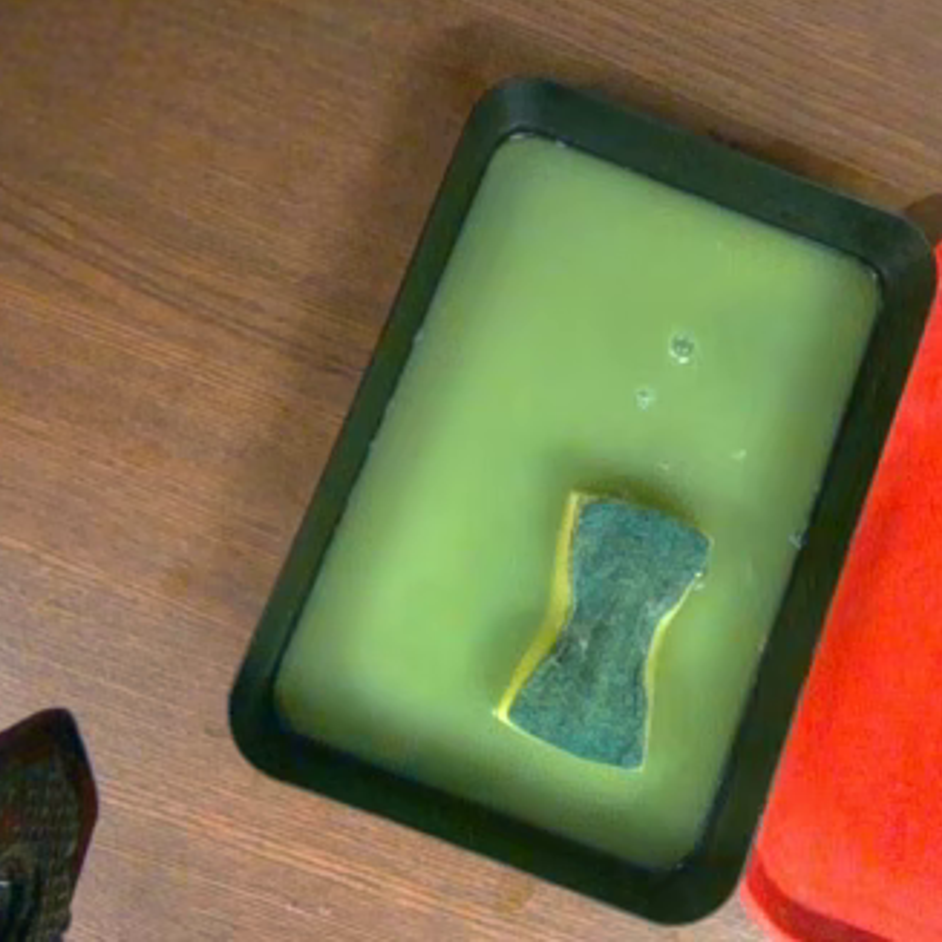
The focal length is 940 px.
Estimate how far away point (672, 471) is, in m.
0.371
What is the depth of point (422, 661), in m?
0.354
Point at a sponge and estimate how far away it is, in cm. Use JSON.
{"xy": [629, 551], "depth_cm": 35.2}
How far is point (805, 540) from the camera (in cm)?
36.8
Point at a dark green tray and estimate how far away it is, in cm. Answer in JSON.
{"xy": [528, 108], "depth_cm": 36.6}
